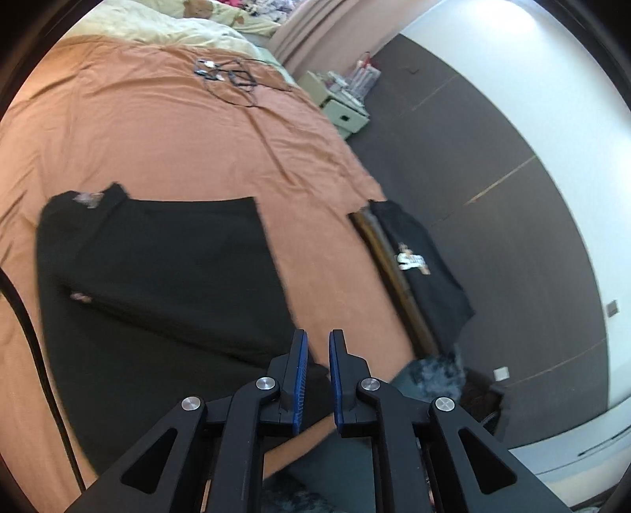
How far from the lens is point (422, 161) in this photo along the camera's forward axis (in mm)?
1278

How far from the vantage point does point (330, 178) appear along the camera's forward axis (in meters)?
0.555

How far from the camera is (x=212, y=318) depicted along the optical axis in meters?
0.231

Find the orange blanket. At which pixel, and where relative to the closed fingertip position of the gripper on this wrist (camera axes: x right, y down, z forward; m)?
[158,134], offset (-0.273, -0.273, 0.172)

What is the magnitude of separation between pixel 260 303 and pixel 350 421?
225 mm

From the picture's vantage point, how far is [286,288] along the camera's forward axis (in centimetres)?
33.0

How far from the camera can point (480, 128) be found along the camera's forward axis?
971mm

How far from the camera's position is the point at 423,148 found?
124.7 centimetres

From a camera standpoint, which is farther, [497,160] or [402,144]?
[402,144]

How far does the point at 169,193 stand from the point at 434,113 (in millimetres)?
1531

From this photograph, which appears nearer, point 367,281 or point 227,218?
point 227,218

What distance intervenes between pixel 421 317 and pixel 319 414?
10.58 inches

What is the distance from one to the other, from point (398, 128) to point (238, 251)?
4.957ft

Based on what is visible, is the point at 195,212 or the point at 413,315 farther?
the point at 413,315

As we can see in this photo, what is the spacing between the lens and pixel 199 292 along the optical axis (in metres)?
0.235

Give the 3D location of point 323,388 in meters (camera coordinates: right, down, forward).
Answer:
(0.008, 0.146, 0.280)

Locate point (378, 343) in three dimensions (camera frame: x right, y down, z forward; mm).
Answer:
(105, 121, 394)

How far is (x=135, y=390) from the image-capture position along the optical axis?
0.149 m
